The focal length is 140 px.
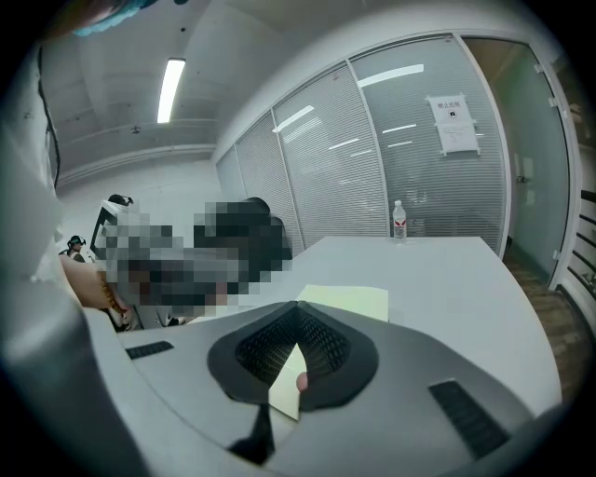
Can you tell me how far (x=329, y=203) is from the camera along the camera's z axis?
1441mm

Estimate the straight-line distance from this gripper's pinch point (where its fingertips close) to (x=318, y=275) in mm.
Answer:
492

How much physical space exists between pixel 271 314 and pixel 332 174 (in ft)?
4.70

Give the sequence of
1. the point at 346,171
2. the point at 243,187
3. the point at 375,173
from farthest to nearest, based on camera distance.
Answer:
the point at 243,187
the point at 346,171
the point at 375,173

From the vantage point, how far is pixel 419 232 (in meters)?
0.98

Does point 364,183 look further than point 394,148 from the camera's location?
Yes

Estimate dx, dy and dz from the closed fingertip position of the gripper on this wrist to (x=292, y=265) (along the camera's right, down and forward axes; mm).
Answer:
(-26, 99, 607)

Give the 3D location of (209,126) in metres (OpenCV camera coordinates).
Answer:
(-2.059, -2.518, 2.404)

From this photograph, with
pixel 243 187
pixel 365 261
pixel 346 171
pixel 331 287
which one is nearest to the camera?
pixel 331 287

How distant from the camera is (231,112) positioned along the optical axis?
6.166ft

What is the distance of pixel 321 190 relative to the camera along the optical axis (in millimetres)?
1445

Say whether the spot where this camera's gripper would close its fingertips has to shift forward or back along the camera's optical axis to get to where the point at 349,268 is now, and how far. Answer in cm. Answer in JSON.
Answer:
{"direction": "forward", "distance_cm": 46.1}

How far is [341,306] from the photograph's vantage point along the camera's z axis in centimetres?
32.0

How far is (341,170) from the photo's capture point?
1.24 metres

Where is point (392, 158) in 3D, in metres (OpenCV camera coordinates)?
(0.751, -0.626, 0.932)

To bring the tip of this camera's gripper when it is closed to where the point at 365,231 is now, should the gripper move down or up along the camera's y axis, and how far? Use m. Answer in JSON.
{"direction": "up", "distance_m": 0.101}

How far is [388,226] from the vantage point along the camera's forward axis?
44.39 inches

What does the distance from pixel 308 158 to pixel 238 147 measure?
1.45 metres

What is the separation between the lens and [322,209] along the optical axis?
59.70 inches

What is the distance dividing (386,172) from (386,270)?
92.7 centimetres

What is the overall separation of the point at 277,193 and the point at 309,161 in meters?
0.63

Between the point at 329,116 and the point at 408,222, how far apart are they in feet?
3.98

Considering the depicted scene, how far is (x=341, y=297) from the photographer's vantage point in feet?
1.14

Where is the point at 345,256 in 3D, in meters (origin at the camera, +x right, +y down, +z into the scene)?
(0.228, 0.101, 0.682)

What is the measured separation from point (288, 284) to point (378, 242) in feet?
1.78

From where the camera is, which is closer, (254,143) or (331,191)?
(331,191)

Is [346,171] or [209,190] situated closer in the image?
[346,171]
